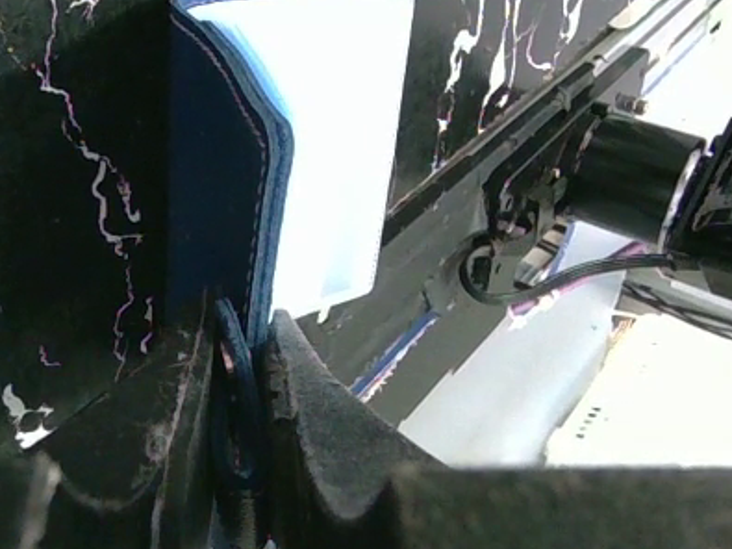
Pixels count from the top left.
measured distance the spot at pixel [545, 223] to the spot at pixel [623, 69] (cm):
11.2
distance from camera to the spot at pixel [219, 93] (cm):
14.8
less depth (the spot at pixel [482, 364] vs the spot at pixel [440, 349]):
spot at pixel [440, 349]
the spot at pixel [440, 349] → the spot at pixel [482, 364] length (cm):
8.2
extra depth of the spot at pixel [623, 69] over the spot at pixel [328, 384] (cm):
38.0
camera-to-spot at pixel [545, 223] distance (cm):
44.9
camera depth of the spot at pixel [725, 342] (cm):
83.7
